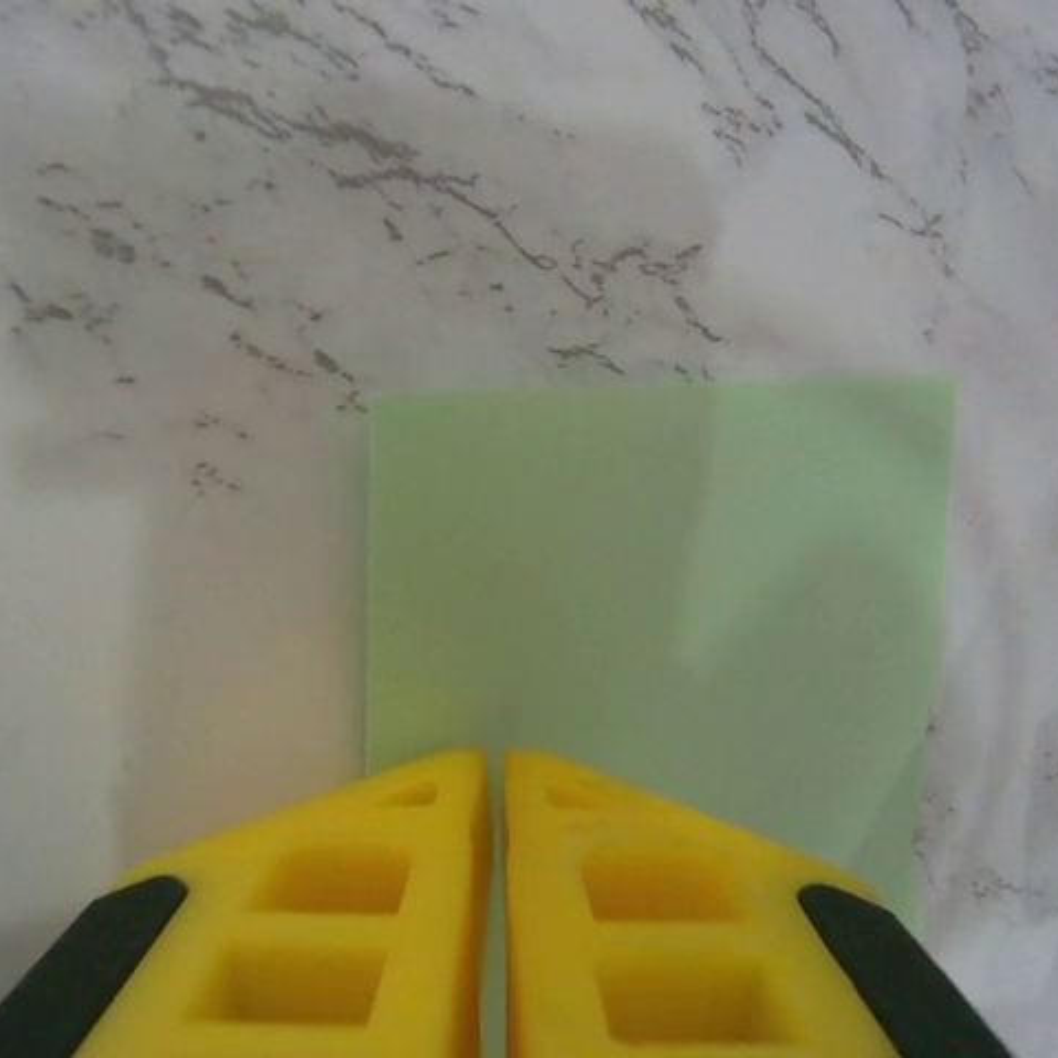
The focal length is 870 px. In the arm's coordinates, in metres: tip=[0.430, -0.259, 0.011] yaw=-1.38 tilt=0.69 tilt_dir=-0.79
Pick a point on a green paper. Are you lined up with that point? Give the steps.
Green paper: at (666, 585)
Spot straight below the gripper: (493, 794)
Error right in the picture ≈ 0.025 m
Error up in the picture ≈ 0.021 m
Picture right, in the arm's axes = (cos(yaw), sin(yaw)) = (cos(-1.38), sin(-1.38)) = (0.190, -0.982)
Picture up, in the arm's axes = (-sin(yaw), cos(yaw)) = (0.982, 0.190)
Move = error right × picture right + error up × picture up = 0.025 × (0.190, -0.982) + 0.021 × (0.982, 0.190) = (0.025, -0.021) m
Target = tip + move = (0.430, -0.259) + (0.025, -0.021) = (0.455, -0.280) m
Length of the move = √(0.025² + (-0.021)²) = 0.033 m
Lined up (within 0.02 m)? 0.033 ≥ 0.02, so no
